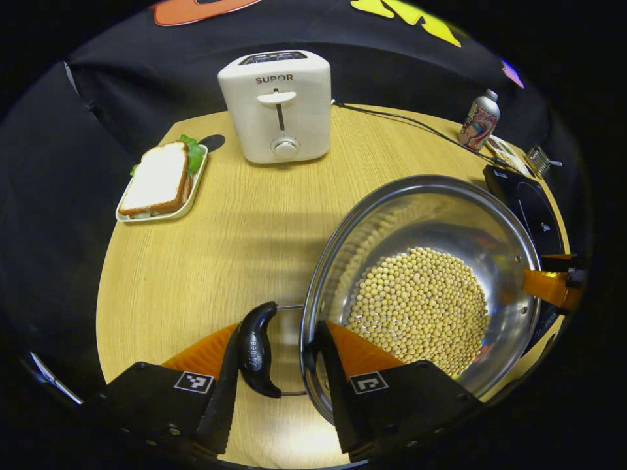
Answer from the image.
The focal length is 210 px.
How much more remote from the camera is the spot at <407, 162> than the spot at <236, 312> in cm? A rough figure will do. 11
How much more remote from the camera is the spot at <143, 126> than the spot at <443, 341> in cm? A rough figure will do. 18
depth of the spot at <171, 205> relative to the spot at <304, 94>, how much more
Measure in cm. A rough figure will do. 3
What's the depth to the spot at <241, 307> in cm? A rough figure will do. 18
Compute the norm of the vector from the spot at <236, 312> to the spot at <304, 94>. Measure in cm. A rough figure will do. 26
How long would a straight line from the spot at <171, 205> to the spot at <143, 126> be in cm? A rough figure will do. 43
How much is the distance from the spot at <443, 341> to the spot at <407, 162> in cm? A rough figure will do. 28
